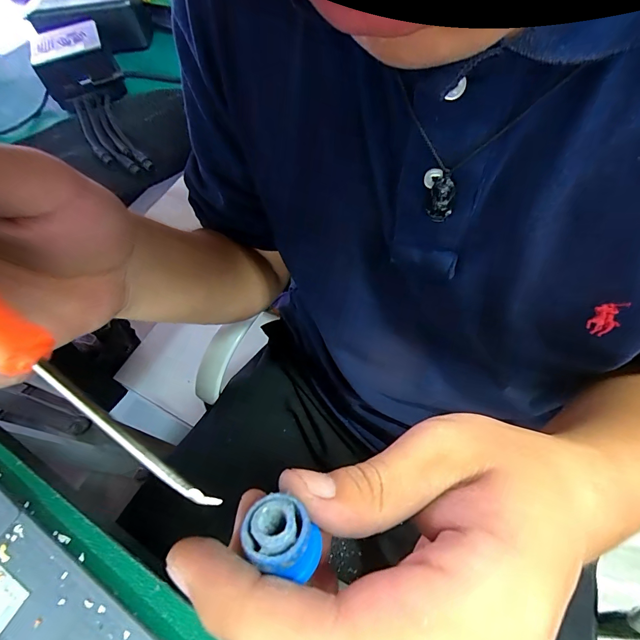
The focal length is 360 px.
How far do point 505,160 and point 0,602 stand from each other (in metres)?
0.326

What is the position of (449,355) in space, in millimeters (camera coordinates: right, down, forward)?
(102, 28, 280)

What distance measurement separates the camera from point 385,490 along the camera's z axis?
0.104 meters

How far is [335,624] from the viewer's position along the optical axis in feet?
0.226

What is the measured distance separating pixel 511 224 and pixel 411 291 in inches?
3.03

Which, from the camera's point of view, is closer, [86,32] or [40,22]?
[86,32]

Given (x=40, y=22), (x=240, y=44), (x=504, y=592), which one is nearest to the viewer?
(x=504, y=592)

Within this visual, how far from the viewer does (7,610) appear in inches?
6.89

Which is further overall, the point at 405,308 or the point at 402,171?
the point at 405,308

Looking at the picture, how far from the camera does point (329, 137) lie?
0.668ft

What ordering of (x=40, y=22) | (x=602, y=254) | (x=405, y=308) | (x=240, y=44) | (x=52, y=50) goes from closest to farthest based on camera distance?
(x=602, y=254) < (x=240, y=44) < (x=405, y=308) < (x=52, y=50) < (x=40, y=22)

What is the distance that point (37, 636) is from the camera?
0.557 feet

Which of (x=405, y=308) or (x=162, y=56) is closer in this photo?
(x=405, y=308)

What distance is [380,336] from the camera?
0.995 ft

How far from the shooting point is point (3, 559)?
18.5 cm

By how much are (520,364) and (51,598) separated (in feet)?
0.987

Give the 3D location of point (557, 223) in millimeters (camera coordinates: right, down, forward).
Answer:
(116, -47, 174)

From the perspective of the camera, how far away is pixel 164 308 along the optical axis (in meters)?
0.216

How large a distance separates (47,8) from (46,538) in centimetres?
62.2

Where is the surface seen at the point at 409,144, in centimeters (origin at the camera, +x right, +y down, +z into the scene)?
(4.5, -8.8, 17.8)

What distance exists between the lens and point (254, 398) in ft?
1.363

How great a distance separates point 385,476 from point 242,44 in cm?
23.3

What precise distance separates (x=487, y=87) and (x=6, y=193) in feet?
0.584
